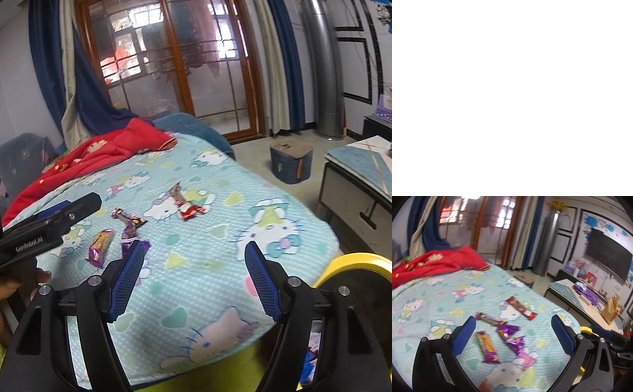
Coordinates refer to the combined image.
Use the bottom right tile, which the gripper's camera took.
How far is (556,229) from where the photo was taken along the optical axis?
1.745 meters

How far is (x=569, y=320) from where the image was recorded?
0.285 metres

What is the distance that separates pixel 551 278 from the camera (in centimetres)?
247.1

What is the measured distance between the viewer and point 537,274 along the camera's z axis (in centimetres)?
236.1

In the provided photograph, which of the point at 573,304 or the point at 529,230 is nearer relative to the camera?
the point at 573,304

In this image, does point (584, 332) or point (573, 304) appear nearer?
point (584, 332)

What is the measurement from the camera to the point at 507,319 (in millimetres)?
247

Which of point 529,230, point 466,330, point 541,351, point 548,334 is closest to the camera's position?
point 466,330

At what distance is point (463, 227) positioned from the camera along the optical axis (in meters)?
1.174

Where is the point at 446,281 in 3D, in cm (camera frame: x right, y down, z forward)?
(-27.6, -4.4, 31.8)

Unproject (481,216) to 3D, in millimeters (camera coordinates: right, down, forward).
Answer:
(-561, -1380, 1199)

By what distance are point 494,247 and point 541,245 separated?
3.916 feet

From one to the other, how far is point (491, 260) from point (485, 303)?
1.929 meters

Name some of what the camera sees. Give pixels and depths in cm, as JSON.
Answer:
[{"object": "light blue bedsheet", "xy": [437, 301], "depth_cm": 22.1}]

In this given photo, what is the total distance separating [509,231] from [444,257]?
1875mm

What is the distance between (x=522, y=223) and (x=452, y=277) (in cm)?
199.4

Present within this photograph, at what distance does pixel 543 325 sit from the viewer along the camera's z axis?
253 mm

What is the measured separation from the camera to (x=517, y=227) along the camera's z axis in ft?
5.622
